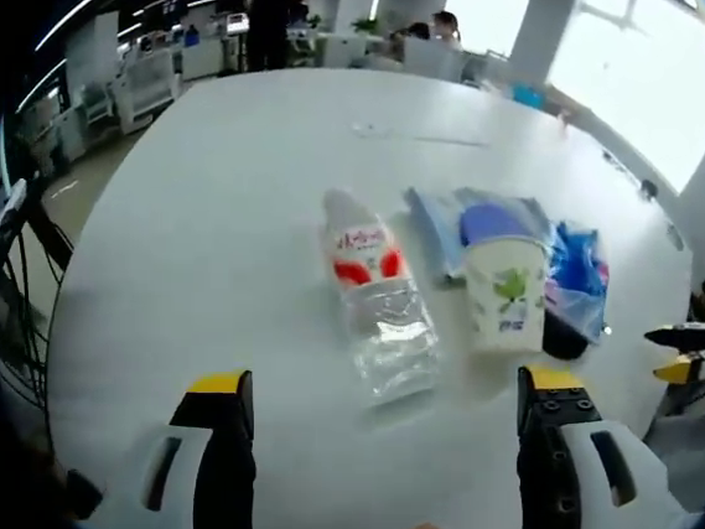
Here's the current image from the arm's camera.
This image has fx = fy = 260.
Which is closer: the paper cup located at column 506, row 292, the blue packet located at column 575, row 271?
paper cup

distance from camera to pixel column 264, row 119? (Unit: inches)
16.2

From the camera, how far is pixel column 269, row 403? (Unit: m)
0.154

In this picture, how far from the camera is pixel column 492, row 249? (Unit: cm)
16.8

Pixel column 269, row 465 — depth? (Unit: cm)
12.7

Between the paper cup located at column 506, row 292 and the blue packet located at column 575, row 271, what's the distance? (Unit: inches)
5.0

